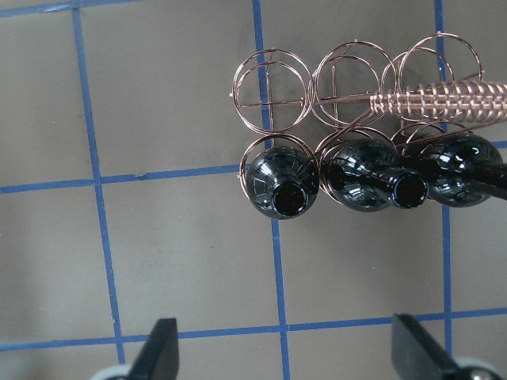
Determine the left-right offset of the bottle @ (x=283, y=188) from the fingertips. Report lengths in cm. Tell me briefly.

About 0.8 cm right.

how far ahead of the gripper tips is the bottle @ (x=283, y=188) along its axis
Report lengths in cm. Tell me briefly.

I'd say 9.9 cm.

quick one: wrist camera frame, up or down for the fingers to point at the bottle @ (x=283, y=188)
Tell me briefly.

Shift up.

